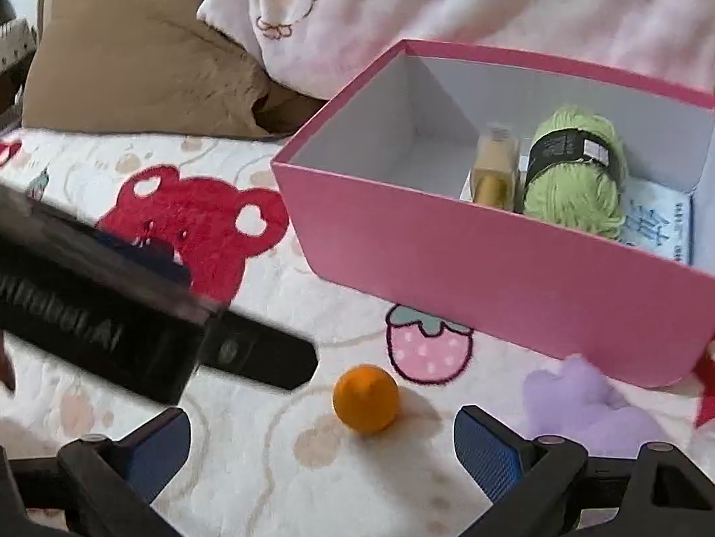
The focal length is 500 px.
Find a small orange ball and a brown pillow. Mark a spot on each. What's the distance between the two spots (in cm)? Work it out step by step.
Small orange ball: pixel (365, 397), depth ≈ 27.8 cm
Brown pillow: pixel (141, 54), depth ≈ 56.8 cm
Gap in the image plane ≈ 46.5 cm
Depth gap = 56.8 - 27.8 = 29.0 cm
Distance = √(gap in the image plane² + depth gap²) = √(46.5² + 29.0²) = 54.8 cm
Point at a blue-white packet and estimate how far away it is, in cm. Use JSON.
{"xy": [656, 230], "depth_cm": 31.9}
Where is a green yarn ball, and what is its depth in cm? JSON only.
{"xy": [574, 173], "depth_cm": 30.1}
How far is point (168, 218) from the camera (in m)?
0.485
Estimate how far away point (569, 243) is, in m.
0.225
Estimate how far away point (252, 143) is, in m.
0.536
